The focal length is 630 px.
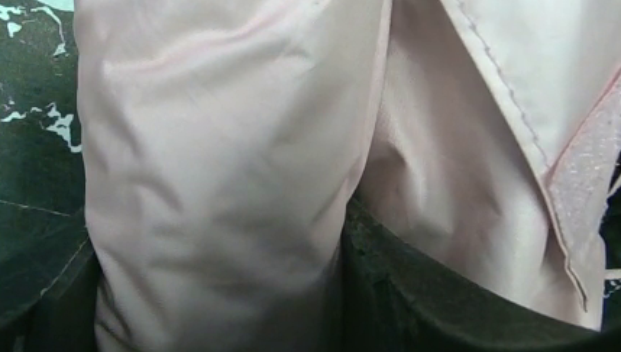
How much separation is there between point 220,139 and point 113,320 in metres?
0.034

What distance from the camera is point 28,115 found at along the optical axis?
14.2cm

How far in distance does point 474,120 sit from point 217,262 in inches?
2.12

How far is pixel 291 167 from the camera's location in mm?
94

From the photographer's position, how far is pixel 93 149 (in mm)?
96

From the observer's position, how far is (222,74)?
0.088 m

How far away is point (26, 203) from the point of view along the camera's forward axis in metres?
0.147

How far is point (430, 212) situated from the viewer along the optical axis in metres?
0.124

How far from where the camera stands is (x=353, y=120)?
0.330 feet

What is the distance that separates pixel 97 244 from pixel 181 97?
2.8 cm

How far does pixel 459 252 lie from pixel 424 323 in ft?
0.182

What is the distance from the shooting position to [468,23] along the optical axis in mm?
106

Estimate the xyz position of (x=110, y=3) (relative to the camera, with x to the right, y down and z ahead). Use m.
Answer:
(-0.031, -0.026, 0.091)

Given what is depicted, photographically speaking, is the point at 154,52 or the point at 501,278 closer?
the point at 154,52

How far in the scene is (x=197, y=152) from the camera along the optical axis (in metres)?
0.089

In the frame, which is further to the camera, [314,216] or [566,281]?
[566,281]

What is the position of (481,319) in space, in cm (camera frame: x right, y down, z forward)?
(1.9, 1.6, 7.4)

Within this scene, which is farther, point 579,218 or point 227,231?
point 579,218

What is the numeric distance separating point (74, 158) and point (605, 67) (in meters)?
0.115

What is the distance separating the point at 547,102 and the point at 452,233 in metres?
0.030

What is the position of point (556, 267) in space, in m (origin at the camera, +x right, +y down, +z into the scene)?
(0.046, 0.017, 0.125)
